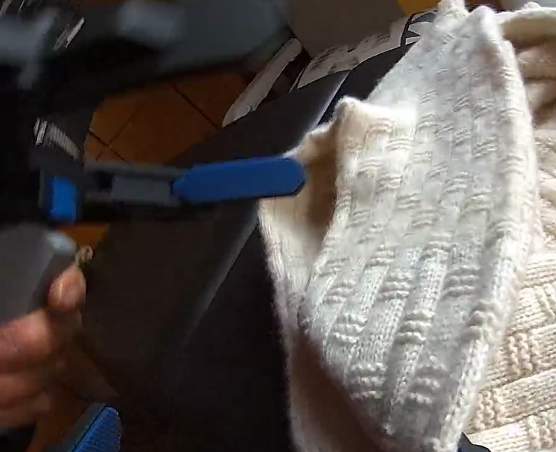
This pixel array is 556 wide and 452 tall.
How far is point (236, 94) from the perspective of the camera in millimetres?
1609

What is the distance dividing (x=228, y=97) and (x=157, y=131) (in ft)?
1.260

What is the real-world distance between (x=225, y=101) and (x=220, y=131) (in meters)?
0.802

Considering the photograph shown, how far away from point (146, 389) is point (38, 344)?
0.965 feet

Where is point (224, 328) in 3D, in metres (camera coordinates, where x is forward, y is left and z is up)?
(0.333, 0.049, -0.093)

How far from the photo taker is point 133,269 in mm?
638

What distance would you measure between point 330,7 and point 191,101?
70.8cm

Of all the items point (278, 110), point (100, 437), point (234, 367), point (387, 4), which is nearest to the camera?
point (100, 437)

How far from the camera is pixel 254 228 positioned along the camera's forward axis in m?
0.417

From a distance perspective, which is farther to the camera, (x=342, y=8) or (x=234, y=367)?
(x=342, y=8)

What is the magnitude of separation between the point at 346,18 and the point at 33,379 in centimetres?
114.0

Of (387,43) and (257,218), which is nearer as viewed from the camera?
(257,218)

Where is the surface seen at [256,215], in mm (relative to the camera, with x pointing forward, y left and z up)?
(432, 25, 12)

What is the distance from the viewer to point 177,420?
0.293 metres

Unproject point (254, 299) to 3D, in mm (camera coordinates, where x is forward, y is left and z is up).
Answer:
(331, 21, -66)

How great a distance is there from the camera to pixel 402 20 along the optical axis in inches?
31.61

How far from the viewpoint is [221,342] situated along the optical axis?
1.052ft

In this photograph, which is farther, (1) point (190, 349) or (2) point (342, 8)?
(2) point (342, 8)

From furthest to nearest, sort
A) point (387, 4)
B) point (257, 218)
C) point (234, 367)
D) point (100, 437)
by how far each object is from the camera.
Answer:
1. point (387, 4)
2. point (257, 218)
3. point (234, 367)
4. point (100, 437)

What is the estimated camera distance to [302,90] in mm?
640

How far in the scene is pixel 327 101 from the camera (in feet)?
1.729

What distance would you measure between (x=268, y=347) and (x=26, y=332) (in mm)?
203

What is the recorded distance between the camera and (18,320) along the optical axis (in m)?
0.104
